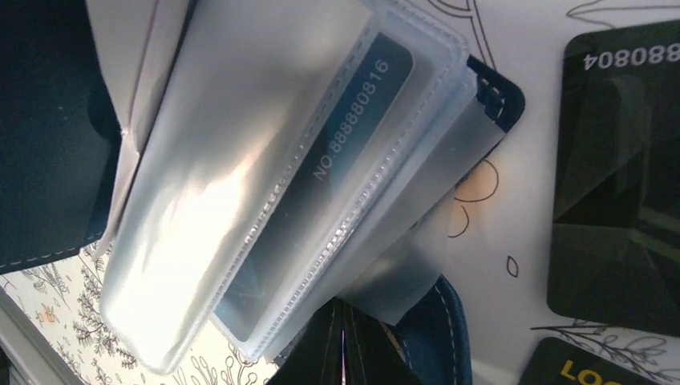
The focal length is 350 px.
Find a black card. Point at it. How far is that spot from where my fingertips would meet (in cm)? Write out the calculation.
Where the fingertips would meet: at (348, 318), depth ≈ 9.5 cm
Black card: at (615, 253), depth ≈ 6.4 cm
Forward = object depth − fingertip depth = 6.4 − 9.5 = -3.1 cm
Right of the fingertips ≈ 5.0 cm
Down from the fingertips ≈ -2.3 cm
Straight-line distance = √(forward² + right² + down²) = √((-3.1)² + 5.0² + (-2.3)²) = 6.3 cm
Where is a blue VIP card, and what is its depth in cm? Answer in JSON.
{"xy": [383, 71], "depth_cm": 6.5}
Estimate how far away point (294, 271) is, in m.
0.084
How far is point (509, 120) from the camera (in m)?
0.069
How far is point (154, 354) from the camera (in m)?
0.082
